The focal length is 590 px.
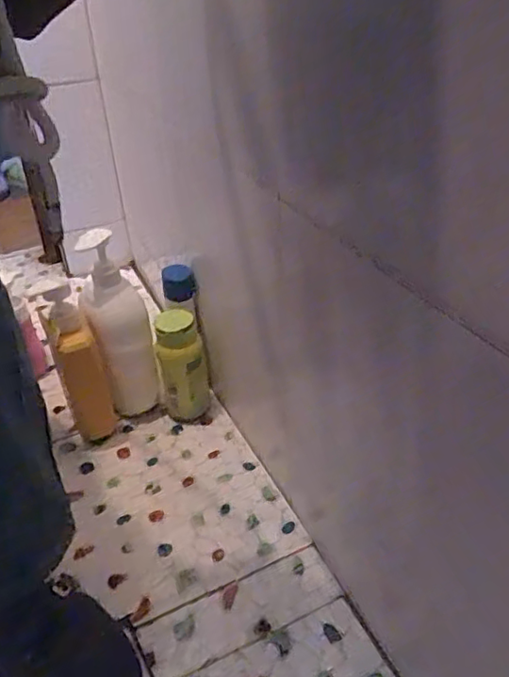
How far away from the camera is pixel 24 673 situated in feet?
1.66

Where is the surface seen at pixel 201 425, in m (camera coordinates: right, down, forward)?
(-0.072, 0.118, 0.803)

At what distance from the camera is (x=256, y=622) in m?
0.58

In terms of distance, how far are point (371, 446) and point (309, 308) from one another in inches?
4.81

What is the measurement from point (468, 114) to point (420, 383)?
16.2 centimetres

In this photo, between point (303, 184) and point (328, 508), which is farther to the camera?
point (328, 508)

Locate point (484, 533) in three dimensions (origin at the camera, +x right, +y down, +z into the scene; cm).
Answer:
(14.0, 11.9, 35.6)

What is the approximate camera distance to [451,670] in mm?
451

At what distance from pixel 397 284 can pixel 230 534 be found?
1.351ft

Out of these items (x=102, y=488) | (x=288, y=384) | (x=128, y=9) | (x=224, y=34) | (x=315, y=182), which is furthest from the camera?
(x=102, y=488)

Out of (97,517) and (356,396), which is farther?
(97,517)

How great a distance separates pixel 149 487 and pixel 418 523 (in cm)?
38.1

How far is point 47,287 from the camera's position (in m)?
0.68

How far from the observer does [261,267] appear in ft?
1.83

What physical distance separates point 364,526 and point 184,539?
0.768 ft

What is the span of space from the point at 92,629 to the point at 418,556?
31.2 centimetres

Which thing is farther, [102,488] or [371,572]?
[102,488]

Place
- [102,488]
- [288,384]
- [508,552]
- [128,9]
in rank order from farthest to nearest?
[102,488] > [128,9] > [288,384] > [508,552]

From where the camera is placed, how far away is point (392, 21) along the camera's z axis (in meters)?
0.31

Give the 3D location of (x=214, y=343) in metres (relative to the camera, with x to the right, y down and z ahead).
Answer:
(-0.052, 0.006, 0.776)

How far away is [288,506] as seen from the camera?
0.68 metres

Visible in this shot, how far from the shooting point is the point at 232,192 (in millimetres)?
571

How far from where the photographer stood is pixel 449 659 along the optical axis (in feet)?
1.48
